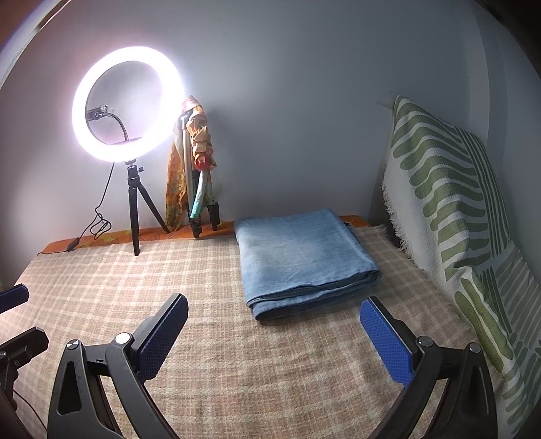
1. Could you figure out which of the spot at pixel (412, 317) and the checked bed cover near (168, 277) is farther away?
the checked bed cover near (168, 277)
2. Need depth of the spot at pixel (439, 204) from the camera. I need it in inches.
14.7 in
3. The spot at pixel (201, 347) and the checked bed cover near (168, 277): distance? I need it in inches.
6.8 in
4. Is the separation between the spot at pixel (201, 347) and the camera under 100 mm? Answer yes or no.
no
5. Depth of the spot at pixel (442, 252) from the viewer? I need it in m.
0.367 m
